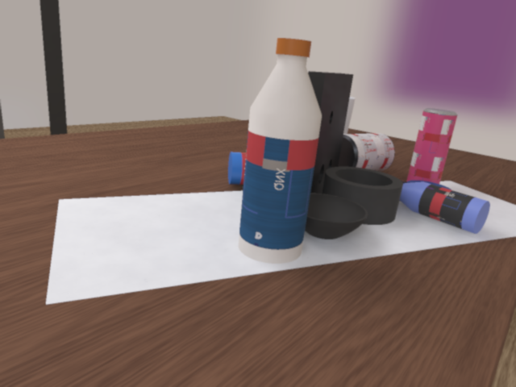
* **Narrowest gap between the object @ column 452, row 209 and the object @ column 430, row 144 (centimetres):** 9.8
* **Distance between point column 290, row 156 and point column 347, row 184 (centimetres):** 16.8
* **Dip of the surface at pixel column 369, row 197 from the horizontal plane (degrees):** 90
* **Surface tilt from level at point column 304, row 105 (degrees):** 63
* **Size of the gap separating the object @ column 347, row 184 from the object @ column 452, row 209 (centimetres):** 1.1
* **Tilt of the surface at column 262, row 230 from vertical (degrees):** 0
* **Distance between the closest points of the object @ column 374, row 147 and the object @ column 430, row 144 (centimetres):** 4.0
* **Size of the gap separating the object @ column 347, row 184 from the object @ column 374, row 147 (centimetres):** 9.9
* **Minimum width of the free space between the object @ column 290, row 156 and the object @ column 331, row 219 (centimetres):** 0.4
